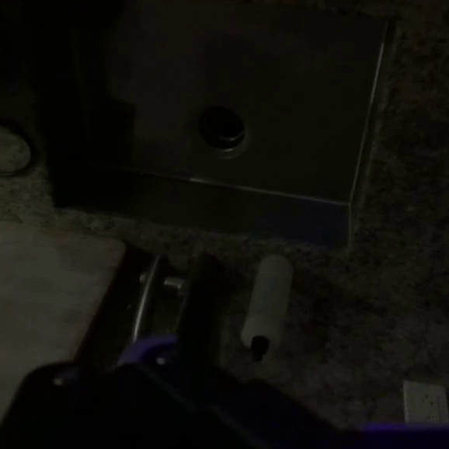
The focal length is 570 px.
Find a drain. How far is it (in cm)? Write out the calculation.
Pixel: (221, 123)
Edge pixels: (204, 110), (238, 144)
Span in pixels = sqrt((238 - 204)**2 + (144 - 110)**2) = 48 px
Physical span ~ 8.6 cm
Depth = focal length * physical span / span in pixels = 570 * 8.6 / 48 = 102.1 cm
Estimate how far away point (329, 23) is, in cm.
88.7
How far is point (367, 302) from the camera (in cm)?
103.5
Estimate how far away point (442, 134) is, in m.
0.818
